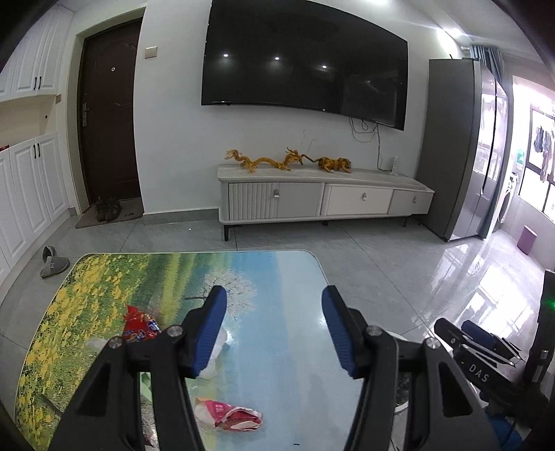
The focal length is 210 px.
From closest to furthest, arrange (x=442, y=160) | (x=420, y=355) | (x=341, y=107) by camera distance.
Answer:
(x=420, y=355) → (x=341, y=107) → (x=442, y=160)

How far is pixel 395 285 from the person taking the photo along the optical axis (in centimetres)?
102.3

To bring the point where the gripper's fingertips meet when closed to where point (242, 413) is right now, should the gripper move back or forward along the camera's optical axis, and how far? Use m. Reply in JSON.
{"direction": "forward", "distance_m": 0.035}

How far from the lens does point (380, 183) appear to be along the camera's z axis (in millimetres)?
1349

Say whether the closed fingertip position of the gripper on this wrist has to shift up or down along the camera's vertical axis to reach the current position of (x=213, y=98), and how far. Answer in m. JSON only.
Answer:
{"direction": "up", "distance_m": 0.834}

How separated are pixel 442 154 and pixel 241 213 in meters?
1.795

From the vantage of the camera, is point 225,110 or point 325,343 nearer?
point 325,343

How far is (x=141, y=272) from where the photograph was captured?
1.189 ft

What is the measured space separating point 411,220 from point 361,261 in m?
1.053

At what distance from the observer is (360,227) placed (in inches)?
62.24

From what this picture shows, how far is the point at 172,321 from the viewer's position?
0.281 m

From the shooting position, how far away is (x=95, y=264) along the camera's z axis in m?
0.357

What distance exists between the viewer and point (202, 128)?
118.1cm

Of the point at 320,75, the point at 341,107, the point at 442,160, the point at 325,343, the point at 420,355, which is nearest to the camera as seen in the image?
the point at 420,355

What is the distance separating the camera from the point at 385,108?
127.4 centimetres

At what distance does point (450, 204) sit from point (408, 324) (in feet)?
4.181

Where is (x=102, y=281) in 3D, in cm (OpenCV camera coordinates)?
(-35.1, 9.6, 32.1)

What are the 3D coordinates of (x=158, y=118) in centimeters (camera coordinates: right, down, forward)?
(-74.8, -73.9, 107.2)

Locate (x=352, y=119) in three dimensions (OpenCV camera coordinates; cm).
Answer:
(58.4, -85.1, 135.0)

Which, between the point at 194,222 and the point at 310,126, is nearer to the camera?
the point at 310,126

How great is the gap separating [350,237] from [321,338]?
1254mm

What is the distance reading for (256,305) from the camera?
0.326 m

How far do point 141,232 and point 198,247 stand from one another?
0.513m

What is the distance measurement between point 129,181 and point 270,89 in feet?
5.283

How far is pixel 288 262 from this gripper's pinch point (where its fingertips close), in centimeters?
29.6

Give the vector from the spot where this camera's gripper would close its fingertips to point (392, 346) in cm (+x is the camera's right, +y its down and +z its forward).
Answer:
(4.4, 0.7, -6.8)

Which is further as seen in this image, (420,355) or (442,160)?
(442,160)
